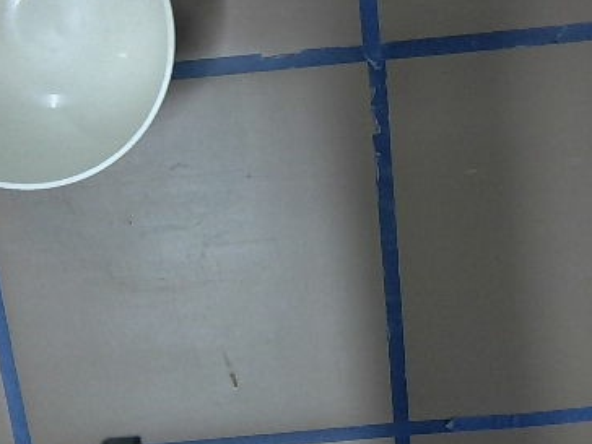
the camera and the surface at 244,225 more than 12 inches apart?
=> yes
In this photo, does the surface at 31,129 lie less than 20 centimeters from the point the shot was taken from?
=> no
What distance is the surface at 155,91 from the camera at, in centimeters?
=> 37.8 centimeters
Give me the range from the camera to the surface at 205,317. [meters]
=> 0.466 meters
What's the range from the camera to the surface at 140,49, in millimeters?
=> 411 millimeters
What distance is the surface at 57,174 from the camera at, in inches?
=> 15.1 inches
